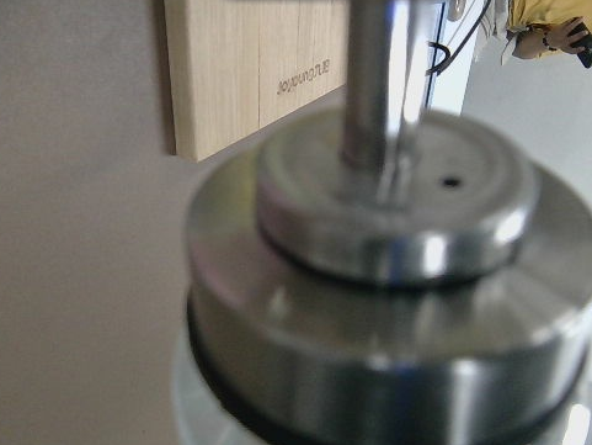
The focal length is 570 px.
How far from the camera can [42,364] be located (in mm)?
316

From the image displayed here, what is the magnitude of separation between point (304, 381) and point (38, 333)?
21.3cm

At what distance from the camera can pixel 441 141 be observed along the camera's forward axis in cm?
18.6

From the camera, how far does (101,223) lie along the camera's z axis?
1.042ft

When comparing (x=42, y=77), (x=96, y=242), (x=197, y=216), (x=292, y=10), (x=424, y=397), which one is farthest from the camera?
(x=292, y=10)

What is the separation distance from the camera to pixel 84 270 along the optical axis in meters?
0.318

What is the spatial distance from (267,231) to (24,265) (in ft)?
0.575

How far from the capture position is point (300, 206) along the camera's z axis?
0.152m

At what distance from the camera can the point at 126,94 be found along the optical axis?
30.0 cm

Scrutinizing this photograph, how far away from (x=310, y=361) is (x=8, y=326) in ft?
0.679

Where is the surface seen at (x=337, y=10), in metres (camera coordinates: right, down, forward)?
(0.032, -0.160, 0.423)

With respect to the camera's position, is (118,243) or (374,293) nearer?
(374,293)

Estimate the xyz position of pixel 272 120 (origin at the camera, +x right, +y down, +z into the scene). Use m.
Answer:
(-0.016, -0.072, 0.397)

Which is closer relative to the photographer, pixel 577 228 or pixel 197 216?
pixel 197 216

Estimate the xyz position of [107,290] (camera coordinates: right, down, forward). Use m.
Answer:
(-0.112, 0.040, 0.340)

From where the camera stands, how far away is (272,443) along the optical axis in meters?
0.162

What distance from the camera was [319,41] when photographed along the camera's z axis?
0.416 metres

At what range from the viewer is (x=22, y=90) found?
0.820 ft

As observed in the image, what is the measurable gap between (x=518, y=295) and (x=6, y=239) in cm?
22.7

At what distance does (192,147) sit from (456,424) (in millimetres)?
236

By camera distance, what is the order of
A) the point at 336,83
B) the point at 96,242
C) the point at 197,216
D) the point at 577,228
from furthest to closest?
1. the point at 336,83
2. the point at 96,242
3. the point at 577,228
4. the point at 197,216

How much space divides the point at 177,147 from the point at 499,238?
233mm

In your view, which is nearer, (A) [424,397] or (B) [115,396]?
(A) [424,397]
